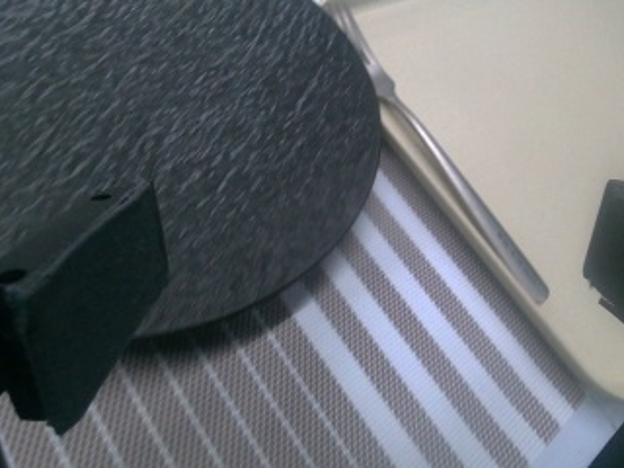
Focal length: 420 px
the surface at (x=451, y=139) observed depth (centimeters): 22.6
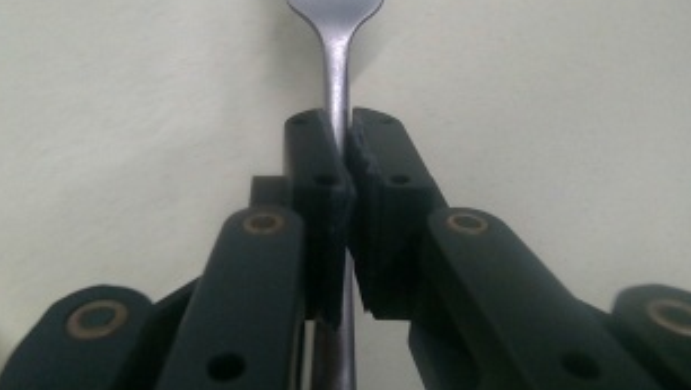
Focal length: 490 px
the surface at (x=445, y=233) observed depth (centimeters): 7.8
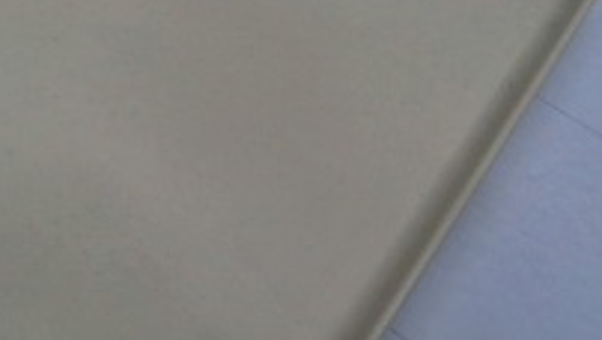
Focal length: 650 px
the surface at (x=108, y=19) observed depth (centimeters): 20.0
